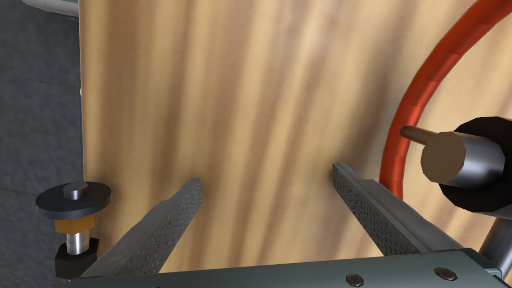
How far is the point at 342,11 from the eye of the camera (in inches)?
6.64

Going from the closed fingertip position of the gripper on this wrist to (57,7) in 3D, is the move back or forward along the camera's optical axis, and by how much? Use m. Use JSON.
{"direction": "forward", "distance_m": 0.483}

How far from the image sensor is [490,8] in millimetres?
109

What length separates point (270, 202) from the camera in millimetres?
213

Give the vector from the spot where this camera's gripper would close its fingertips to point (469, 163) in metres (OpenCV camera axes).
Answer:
(0.062, -0.029, -0.132)

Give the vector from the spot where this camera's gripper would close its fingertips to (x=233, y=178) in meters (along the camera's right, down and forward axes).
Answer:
(-0.030, -0.003, 0.004)

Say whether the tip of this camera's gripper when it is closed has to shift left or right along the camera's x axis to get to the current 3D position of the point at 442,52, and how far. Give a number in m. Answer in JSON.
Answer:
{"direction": "right", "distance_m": 0.104}

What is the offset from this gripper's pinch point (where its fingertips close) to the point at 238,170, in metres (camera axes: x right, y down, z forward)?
(-0.025, -0.011, 0.002)

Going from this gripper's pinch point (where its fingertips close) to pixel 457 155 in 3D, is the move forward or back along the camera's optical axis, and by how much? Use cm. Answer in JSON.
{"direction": "back", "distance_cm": 12.9}

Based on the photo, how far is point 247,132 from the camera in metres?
0.197

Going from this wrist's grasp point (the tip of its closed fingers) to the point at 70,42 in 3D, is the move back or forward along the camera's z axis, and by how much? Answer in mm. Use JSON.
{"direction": "forward", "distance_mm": 752}

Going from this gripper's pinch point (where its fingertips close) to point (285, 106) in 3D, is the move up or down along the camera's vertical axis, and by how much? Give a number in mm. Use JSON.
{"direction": "up", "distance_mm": 68}

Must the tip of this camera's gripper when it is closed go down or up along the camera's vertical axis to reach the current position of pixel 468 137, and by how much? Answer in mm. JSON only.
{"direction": "up", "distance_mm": 38}

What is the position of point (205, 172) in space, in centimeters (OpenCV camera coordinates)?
(-4.8, 2.7, 20.9)

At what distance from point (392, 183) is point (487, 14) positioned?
109 millimetres

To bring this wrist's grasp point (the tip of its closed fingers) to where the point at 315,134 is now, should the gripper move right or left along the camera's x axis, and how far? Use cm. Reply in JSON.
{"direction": "right", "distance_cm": 4.3}

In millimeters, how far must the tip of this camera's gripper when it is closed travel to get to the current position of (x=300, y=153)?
42

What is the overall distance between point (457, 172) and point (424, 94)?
98 mm

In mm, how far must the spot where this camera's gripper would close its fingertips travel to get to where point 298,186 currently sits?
31
